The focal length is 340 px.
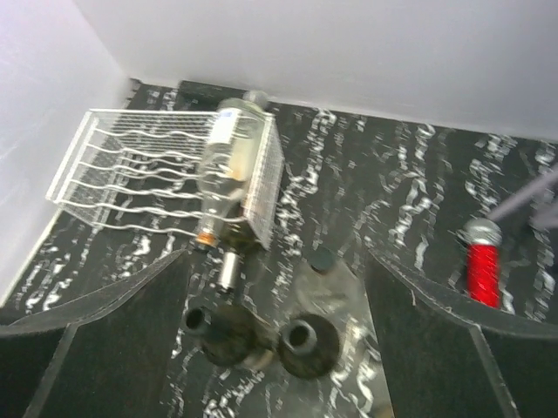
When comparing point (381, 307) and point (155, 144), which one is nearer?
point (381, 307)

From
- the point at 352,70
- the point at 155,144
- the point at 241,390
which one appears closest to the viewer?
the point at 241,390

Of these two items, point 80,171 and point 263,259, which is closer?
point 263,259

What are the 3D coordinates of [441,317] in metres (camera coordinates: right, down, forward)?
(0.038, 0.024, 0.079)

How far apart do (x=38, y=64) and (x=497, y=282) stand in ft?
3.111

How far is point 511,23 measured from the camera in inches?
19.94

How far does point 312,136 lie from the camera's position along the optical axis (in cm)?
74.5

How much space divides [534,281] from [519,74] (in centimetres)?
34.6

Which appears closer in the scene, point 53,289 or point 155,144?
point 53,289

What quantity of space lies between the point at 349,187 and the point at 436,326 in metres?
0.609

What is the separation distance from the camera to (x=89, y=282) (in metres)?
0.673

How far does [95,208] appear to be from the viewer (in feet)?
2.455

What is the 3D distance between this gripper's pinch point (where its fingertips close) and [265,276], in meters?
0.486

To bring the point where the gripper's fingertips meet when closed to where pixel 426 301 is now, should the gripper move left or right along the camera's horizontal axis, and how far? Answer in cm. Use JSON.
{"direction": "right", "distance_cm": 4.0}

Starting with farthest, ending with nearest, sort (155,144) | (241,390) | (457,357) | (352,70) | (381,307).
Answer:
(155,144), (352,70), (241,390), (381,307), (457,357)

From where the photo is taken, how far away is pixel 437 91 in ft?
2.133

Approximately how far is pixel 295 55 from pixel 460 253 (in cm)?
48.9

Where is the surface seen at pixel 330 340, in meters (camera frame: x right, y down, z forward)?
(0.056, 0.141, 0.373)

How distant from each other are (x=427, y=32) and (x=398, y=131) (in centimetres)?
20.3

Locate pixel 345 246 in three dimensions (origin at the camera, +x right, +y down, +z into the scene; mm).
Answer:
(121, 61, 626)

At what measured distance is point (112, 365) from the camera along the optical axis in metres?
0.081

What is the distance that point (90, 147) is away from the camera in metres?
0.836

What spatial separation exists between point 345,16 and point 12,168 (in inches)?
28.11

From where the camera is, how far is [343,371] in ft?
1.764

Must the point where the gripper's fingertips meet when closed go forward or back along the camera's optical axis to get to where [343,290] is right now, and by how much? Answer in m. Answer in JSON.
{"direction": "forward", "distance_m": 0.302}

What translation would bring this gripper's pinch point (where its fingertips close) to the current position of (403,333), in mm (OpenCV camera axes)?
(39, 17, -47)

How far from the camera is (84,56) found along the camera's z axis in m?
0.789
